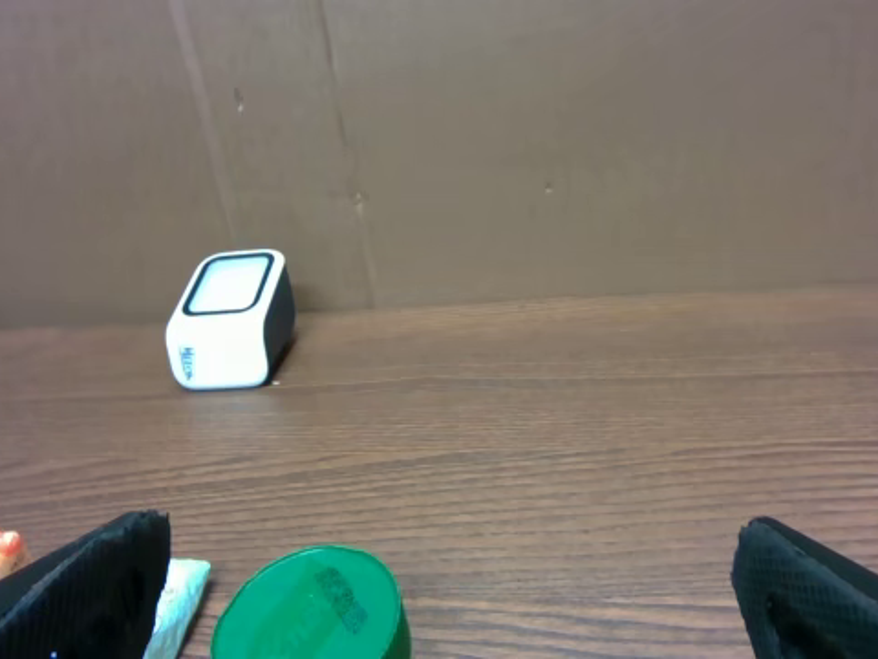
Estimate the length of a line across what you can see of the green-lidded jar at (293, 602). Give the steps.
Actual span ~ 6.2 cm
Opposite edges: (233, 602), (401, 602)
Span in pixels = 401 - 233 = 168 px
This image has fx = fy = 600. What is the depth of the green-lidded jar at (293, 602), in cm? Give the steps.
Distance from the camera = focal length * actual span / span in pixels = 600 * 6.2 / 168 = 22.1 cm
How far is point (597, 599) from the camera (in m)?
0.292
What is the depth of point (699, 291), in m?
0.603
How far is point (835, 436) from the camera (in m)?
0.382
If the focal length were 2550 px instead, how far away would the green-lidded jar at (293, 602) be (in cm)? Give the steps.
Distance from the camera = focal length * actual span / span in pixels = 2550 * 6.2 / 168 = 94.1 cm
